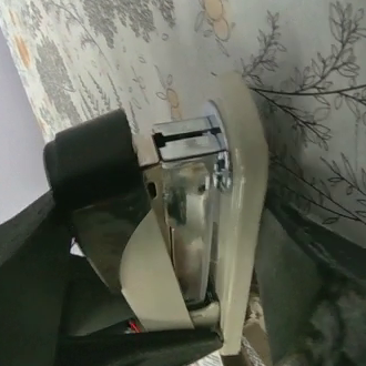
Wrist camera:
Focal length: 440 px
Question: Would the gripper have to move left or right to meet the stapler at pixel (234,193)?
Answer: My answer: right.

